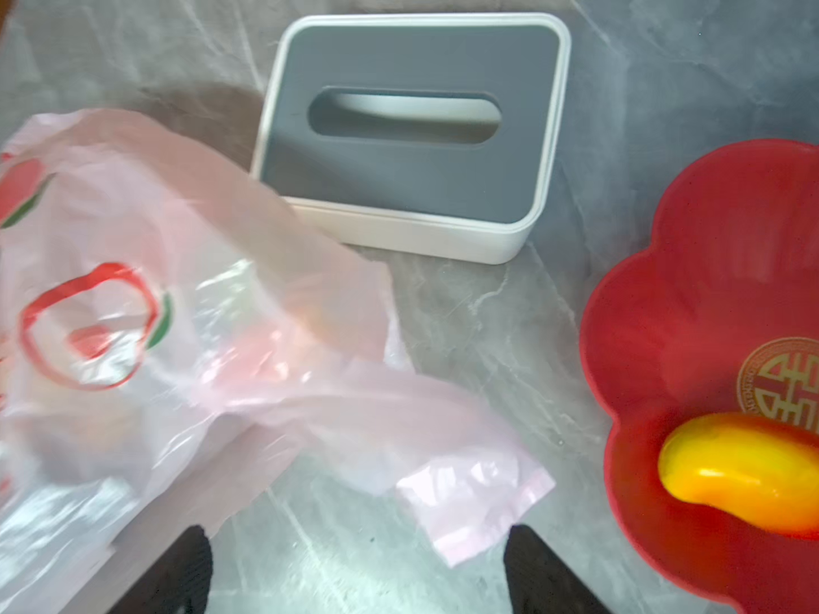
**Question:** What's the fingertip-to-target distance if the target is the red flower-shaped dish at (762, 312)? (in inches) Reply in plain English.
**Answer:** From the fingertips, the distance to the red flower-shaped dish at (762, 312) comes to 10.8 inches.

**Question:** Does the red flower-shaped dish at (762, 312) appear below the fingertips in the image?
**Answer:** No.

